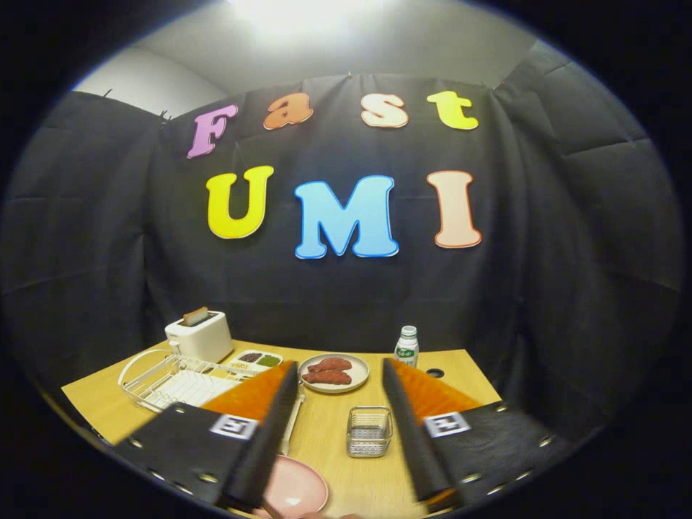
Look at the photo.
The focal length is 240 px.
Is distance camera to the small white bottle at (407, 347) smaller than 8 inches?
Nope.
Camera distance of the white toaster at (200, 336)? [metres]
Around 0.536 metres.
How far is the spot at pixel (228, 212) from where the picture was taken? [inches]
Around 31.7 inches.
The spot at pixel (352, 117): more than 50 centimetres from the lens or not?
Yep.
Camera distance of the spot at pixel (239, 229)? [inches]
Around 31.5 inches.
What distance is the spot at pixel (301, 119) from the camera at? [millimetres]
Around 761 millimetres.
